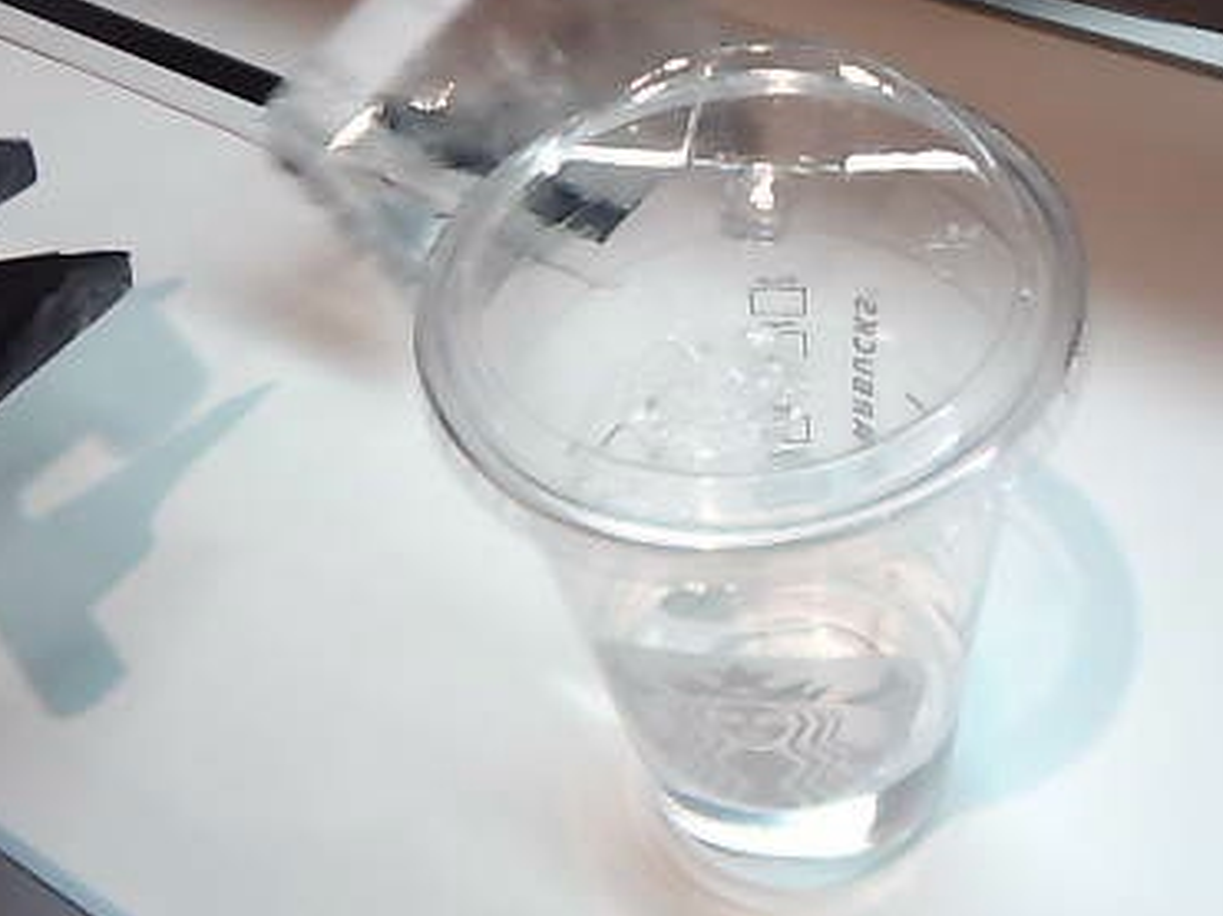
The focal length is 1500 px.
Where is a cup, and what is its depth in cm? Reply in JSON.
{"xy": [751, 319], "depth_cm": 21.0}
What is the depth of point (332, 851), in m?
0.329
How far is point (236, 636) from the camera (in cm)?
36.6
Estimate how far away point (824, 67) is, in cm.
23.1
